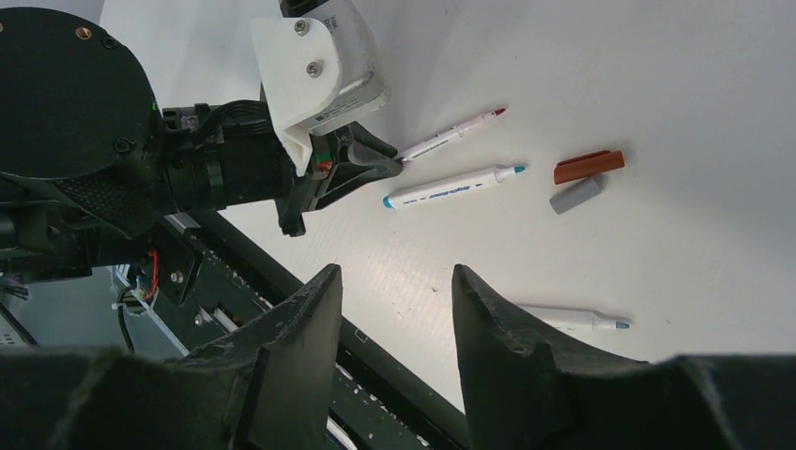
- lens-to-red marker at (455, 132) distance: 30.3 cm.
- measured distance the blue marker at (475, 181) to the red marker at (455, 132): 4.1 cm.
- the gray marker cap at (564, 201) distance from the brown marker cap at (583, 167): 2.4 cm.
